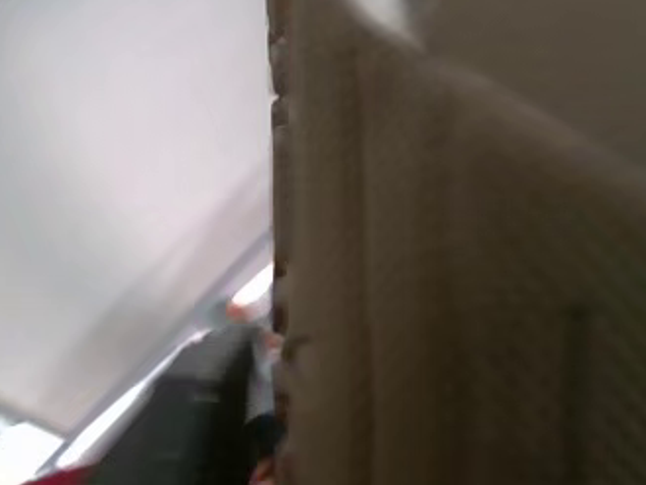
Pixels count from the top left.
Q1. Estimate the distance between the camera and the spot at column 350, row 220. Roughly is fine. Answer in a sentence.
A1. It's roughly 63 mm from the lens.

Q2. Can you tell how far the spot at column 609, row 232 is from the camera? Roughly is fine. Tell me briefly.
A2. 54 mm or so.

Q3. I'd like the distance from the camera to the spot at column 158, row 397. Roughly is fine. Tell me briefly.
A3. Somewhere near 75 mm.

Q4. What depth would a depth sensor at the camera report for the spot at column 338, row 112? Roughly is fine. Answer in a sentence.
A4. It's roughly 64 mm from the lens.

Q5. From the camera, how far is the spot at column 336, row 169? Roughly is fine. Tell me briefly.
A5. Approximately 64 mm.

